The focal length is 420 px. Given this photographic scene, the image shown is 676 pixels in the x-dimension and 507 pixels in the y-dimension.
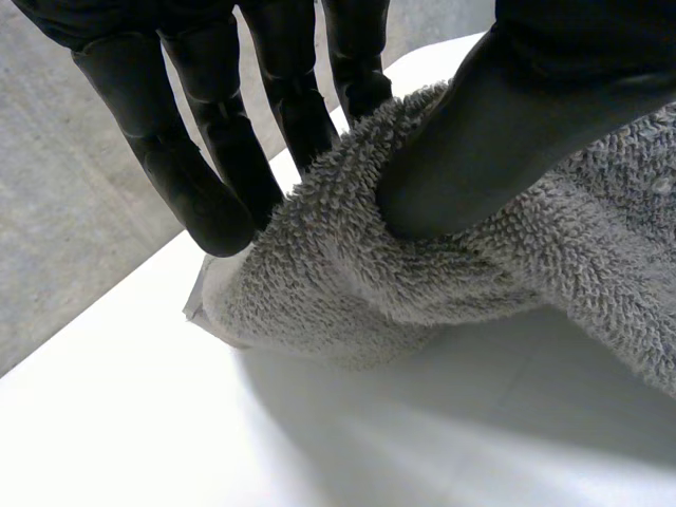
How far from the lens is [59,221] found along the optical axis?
53.2cm

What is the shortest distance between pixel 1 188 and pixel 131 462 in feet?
1.27

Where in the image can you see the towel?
[528, 255]

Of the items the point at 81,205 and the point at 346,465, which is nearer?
the point at 346,465

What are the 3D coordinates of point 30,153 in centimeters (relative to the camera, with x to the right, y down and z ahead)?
(-37.6, -12.6, 49.9)

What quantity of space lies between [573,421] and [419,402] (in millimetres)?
79

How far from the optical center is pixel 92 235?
55.8 centimetres

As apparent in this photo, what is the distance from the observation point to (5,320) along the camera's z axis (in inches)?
20.22

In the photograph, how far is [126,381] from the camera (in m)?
0.39

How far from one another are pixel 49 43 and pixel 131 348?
1.244ft

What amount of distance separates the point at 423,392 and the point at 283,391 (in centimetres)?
10.2

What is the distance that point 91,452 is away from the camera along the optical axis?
1.076 ft

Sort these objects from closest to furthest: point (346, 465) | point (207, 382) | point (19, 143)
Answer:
1. point (346, 465)
2. point (207, 382)
3. point (19, 143)

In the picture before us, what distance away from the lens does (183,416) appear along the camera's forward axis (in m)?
0.32

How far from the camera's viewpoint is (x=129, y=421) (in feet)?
1.11

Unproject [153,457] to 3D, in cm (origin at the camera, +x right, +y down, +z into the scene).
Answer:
(-13.4, 14.5, 29.6)

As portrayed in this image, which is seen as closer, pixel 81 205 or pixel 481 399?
pixel 481 399

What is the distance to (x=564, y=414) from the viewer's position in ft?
0.69
